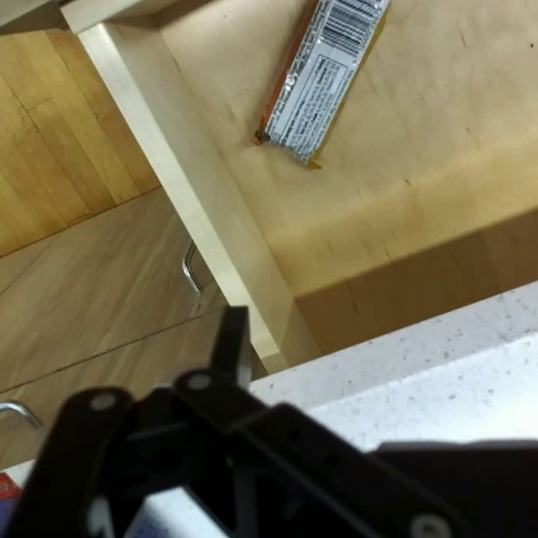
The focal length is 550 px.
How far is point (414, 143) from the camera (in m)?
0.345
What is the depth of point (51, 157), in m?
1.123
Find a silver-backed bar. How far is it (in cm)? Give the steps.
Location: (326, 81)
Opposite edges: (288, 59), (350, 84)
Size in pixels = √((350 - 288)² + (84 - 59)²) = 67 px
Actual size ≈ 3.8 cm
Distance = focal length · actual size / size in pixels = 550 · 3.8 / 67 = 31.2 cm
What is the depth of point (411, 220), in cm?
36.7
